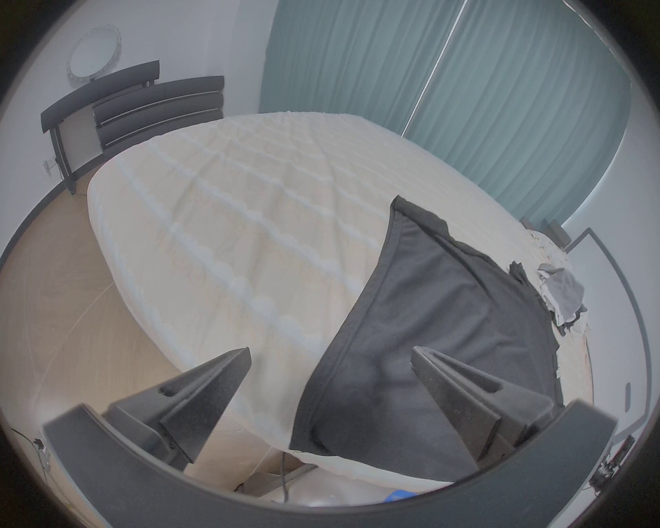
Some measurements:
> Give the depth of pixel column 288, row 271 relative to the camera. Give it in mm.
About 175 mm
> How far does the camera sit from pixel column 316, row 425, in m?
About 0.104 m
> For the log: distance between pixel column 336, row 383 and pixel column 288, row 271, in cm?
About 11.1 cm
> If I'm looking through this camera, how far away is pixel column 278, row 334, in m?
About 0.138 m
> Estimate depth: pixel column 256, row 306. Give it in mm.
About 145 mm
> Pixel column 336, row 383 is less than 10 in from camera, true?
Yep
